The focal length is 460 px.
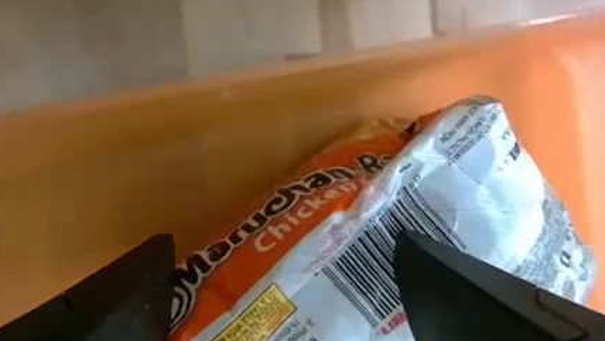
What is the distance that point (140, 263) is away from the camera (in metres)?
0.08

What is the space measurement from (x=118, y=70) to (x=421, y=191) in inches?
3.31

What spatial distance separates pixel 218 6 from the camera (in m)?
0.13

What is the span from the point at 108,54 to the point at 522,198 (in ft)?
0.37

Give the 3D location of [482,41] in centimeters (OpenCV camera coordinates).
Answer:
(6.5, -4.7, 17.6)

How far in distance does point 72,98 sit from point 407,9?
0.11 metres

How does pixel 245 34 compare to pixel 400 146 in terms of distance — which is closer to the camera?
pixel 400 146

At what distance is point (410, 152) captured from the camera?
108 mm

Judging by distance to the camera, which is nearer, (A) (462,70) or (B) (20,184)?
(B) (20,184)

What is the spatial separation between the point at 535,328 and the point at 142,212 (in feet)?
0.32

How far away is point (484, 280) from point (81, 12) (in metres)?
0.11

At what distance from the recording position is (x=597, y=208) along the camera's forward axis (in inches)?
8.29

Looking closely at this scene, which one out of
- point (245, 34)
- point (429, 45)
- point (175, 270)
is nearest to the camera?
point (175, 270)

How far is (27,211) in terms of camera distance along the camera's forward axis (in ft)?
0.37

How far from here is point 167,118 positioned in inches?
5.00

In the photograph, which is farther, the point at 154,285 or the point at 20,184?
the point at 20,184

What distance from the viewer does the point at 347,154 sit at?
4.62 inches

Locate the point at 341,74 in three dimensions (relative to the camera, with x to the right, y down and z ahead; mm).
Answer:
(12, -31, 151)

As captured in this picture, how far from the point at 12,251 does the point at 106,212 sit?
26 millimetres

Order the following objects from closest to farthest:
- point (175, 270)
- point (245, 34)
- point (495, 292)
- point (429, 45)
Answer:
1. point (495, 292)
2. point (175, 270)
3. point (245, 34)
4. point (429, 45)

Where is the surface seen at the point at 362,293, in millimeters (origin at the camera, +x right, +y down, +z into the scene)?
(13, 27, 103)

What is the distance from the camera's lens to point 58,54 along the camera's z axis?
0.372ft

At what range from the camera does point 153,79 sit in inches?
4.90
